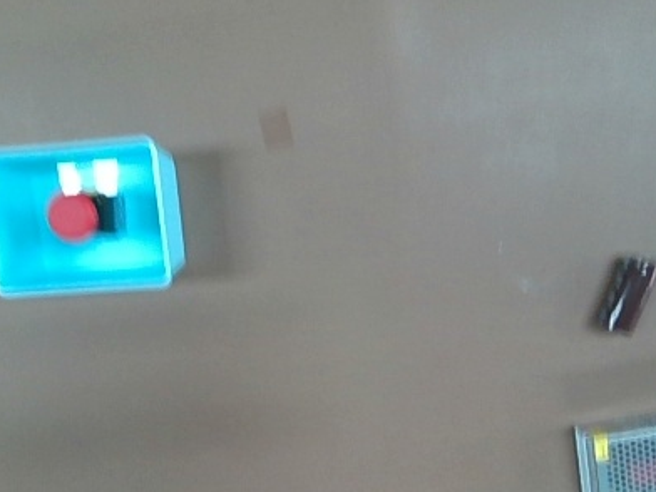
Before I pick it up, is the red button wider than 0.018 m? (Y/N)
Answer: Y.
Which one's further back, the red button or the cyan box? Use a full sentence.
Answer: Comparing the red button with the cyan box, the object at greater depth is the cyan box.
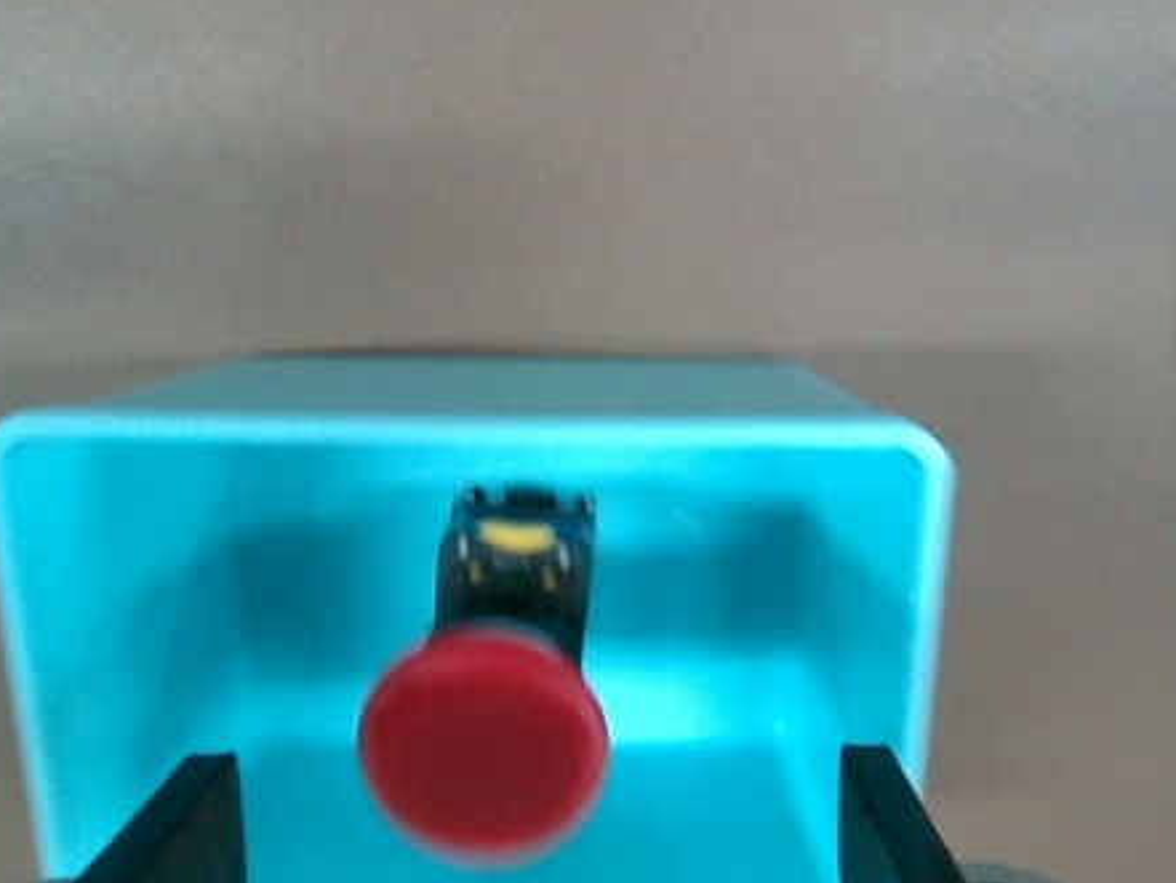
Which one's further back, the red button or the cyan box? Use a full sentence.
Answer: Comparing the red button with the cyan box, the object at greater depth is the cyan box.
